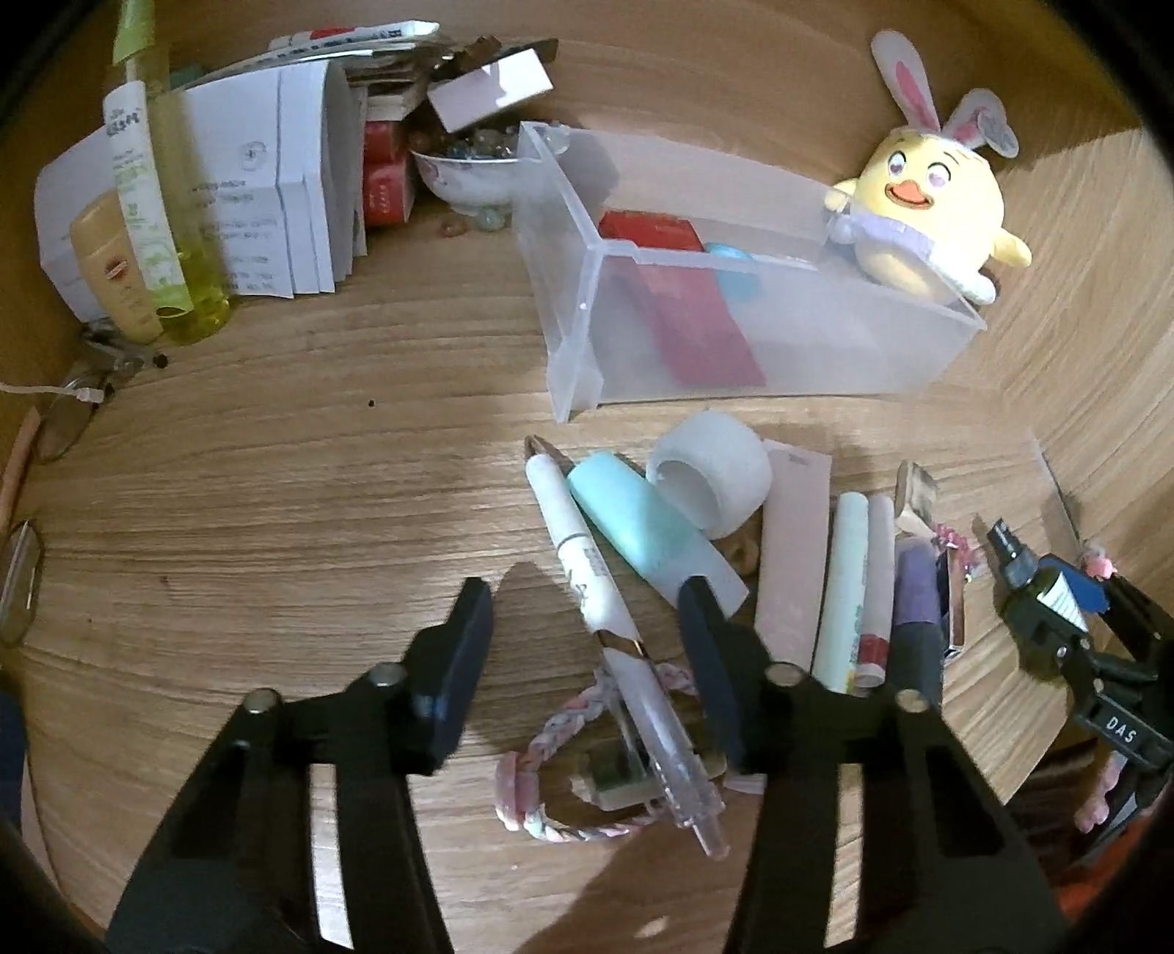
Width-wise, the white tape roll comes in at 0.039 m.
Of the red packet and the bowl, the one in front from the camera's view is the red packet.
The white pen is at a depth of 0.121 m.
